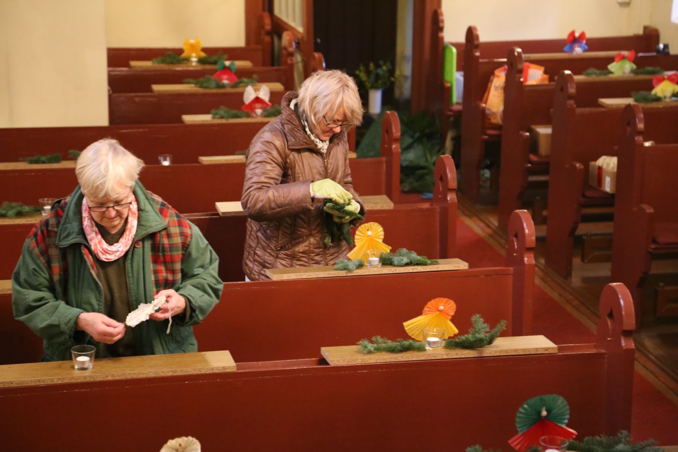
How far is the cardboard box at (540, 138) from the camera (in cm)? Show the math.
Edge pixels: (541, 124), (541, 156)
Real size ≈ 22.7 cm
Size in the image = 156 − 124 = 32 px
Focal length ≈ 890 px
Depth = focal length × real size / size in the image = 890 × 22.7 / 32 = 631.3 cm
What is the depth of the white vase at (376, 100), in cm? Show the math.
Edge pixels: (375, 88), (375, 115)
Real size ≈ 28.5 cm
Size in the image = 115 − 88 = 27 px
Depth = focal length × real size / size in the image = 890 × 28.5 / 27 = 939.4 cm
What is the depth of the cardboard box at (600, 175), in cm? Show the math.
Edge pixels: (590, 162), (614, 193)
Real size ≈ 24.9 cm
Size in the image = √((614 − 590)² + (193 − 162)²) = 39 px
Depth = focal length × real size / size in the image = 890 × 24.9 / 39 = 568.2 cm
